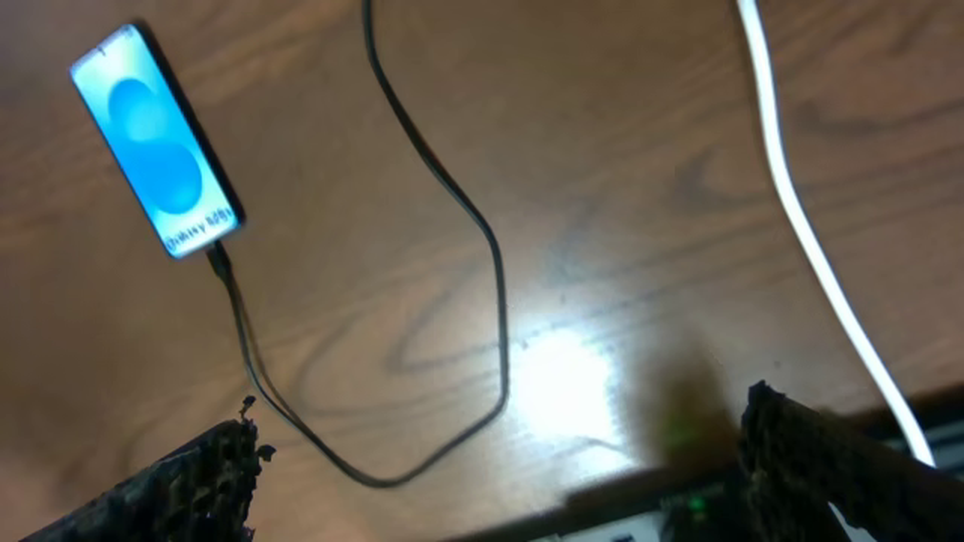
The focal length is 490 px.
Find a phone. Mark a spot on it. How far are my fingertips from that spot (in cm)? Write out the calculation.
Where the fingertips would meet: pixel (476, 448), depth ≈ 9.5 cm
Phone: pixel (145, 119), depth ≈ 35.0 cm
Forward = object depth - fingertip depth = 35.0 - 9.5 = 25.5 cm
Right of the fingertips ≈ -24.0 cm
Down from the fingertips ≈ -14.3 cm
Total distance = √(forward² + right² + down²) = √(25.5² + (-24.0)² + (-14.3)²) = 37.8 cm
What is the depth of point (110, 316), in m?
0.412
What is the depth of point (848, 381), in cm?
30.9
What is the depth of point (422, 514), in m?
0.398
